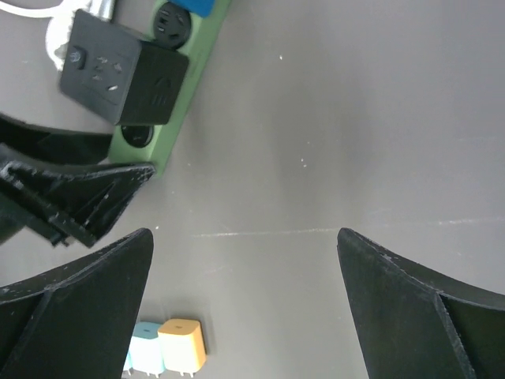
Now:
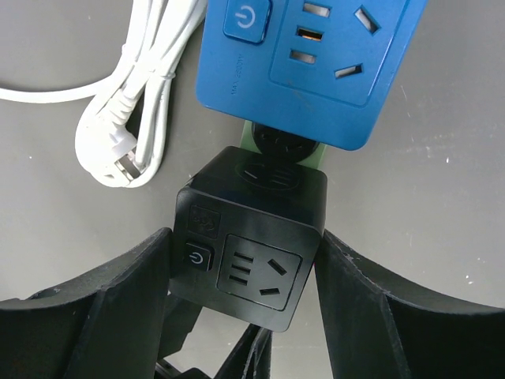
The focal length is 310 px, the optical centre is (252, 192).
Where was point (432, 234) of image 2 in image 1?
[276, 120]
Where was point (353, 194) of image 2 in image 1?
[223, 86]
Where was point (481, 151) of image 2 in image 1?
[302, 50]
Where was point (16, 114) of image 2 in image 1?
[23, 28]
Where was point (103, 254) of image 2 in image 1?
hidden
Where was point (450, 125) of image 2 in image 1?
[280, 30]
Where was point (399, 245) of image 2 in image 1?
[255, 131]
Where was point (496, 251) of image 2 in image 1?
[321, 135]
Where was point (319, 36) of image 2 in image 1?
out of view
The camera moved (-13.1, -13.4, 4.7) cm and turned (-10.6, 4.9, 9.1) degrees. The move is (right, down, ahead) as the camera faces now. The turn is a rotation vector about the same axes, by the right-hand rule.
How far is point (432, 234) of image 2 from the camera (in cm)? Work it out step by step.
In image 1: (276, 120)
Lens distortion: small
With the camera's turn undone = (276, 120) rotated by (10.6, -4.9, -9.1) degrees = (233, 55)
Shift in x = 233 - 432 = -199 px
Pixels from centre = 233 - 252 = -19 px
Depth = (focal length * move right - pixels from centre * move ahead) / shift = (310 * (-13.1) - (-19) * 4.7) / (-199) = (-4061 - (-89.3)) / (-199) = -3971.7 / (-199) = 20.0 cm
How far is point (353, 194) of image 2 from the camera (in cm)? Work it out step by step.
In image 1: (223, 86)
Lens distortion: small
With the camera's turn undone = (223, 86) rotated by (10.6, -4.9, -9.1) degrees = (169, 24)
Shift in x = 169 - 353 = -184 px
Pixels from centre = 169 - 252 = -83 px
Depth = (focal length * move right - pixels from centre * move ahead) / shift = (310 * (-13.1) - (-83) * 4.7) / (-184) = (-4061 - (-390.1)) / (-184) = -3670.9 / (-184) = 20.0 cm
